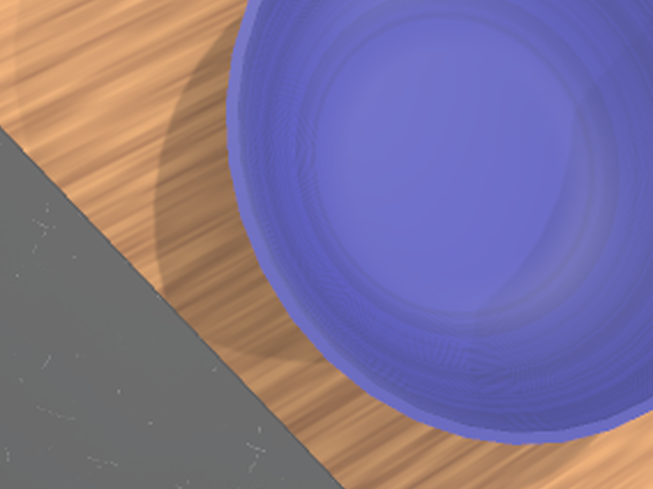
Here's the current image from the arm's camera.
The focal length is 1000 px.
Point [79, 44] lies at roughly 268 millimeters from the camera.
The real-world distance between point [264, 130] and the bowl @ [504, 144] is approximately 79 millimeters.
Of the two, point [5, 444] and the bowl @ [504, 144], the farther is the bowl @ [504, 144].
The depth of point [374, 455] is 286 millimeters.
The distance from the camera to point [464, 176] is 304 millimeters.
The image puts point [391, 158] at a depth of 296 millimeters.
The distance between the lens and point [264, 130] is 268 millimeters.
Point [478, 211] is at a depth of 305 millimeters.
